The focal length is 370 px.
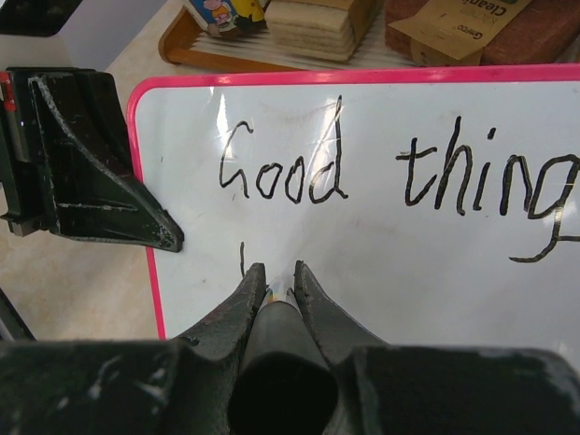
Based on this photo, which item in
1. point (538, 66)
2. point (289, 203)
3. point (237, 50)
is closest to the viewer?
point (538, 66)

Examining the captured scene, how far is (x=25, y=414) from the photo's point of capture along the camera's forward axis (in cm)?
3.4

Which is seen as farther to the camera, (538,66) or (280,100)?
(280,100)

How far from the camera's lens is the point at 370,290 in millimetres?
187

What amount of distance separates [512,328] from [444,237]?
5.1 centimetres

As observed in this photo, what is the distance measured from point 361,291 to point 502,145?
9.4 cm

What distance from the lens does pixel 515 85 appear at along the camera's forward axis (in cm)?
13.8

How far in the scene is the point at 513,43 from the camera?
286 millimetres

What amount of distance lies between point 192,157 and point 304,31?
25.9 centimetres

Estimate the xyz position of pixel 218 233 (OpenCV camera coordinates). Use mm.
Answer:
(-43, 10, 220)

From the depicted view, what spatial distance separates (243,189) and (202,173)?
0.03 metres

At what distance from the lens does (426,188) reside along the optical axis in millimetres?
162

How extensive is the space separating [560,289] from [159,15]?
0.67 meters

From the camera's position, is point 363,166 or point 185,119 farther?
point 185,119

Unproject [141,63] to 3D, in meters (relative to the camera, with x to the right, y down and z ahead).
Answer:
(-0.231, -0.241, 0.569)

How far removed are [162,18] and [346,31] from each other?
14.65 inches

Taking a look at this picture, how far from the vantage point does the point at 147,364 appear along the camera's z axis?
0.04 m

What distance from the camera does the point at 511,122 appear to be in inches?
5.58

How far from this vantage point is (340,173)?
6.97 inches

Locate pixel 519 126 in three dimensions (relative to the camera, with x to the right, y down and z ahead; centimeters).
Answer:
(8.9, -3.5, 14.1)

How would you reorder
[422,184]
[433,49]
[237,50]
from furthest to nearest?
[237,50] > [433,49] > [422,184]

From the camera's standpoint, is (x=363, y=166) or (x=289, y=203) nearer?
(x=363, y=166)

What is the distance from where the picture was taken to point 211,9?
0.45 meters
